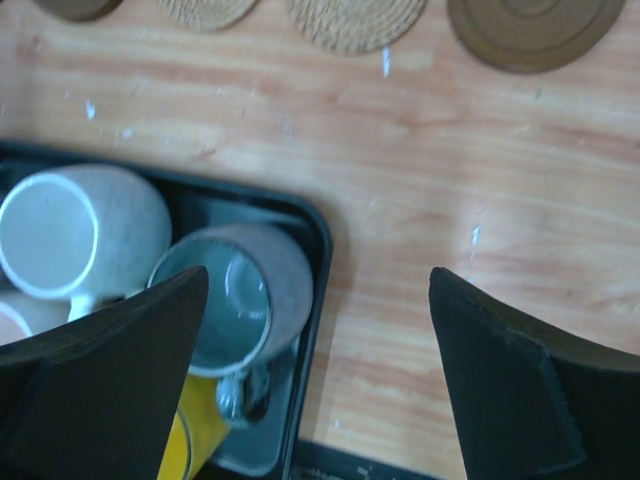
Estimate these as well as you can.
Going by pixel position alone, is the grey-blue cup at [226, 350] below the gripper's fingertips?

yes

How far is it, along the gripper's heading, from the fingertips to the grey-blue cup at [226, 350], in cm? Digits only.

2.7

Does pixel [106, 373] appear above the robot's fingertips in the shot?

no

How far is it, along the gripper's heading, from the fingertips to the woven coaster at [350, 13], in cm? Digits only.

22.4

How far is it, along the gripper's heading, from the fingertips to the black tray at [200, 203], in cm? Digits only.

14.2

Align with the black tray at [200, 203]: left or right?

left

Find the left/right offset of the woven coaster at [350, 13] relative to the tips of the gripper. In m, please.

0.018 to the right

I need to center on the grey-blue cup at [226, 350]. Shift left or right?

left

